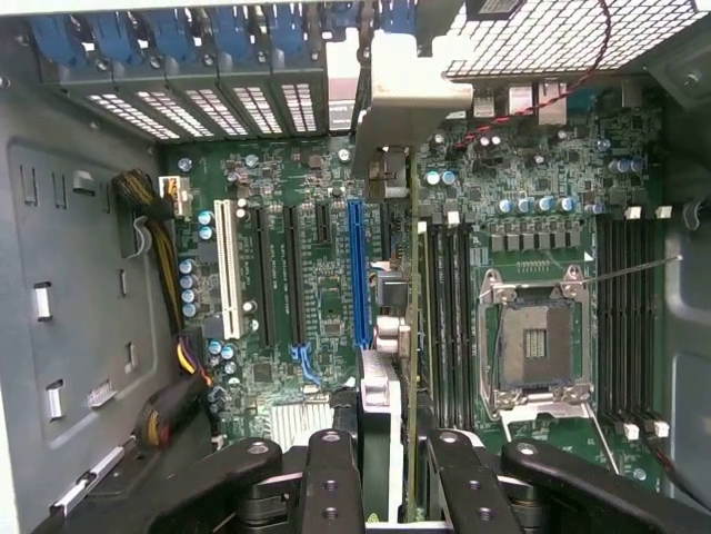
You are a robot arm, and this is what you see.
What depth would a depth sensor at the camera report for the spot at pixel (x=554, y=68)?
A) 240mm
B) 371mm
C) 155mm
A)
What depth would a depth sensor at the camera report for the spot at pixel (x=96, y=184)?
A) 361mm
B) 203mm
B)
What depth would a depth sensor at the camera report for the spot at pixel (x=183, y=172)?
A) 276mm
B) 437mm
A)
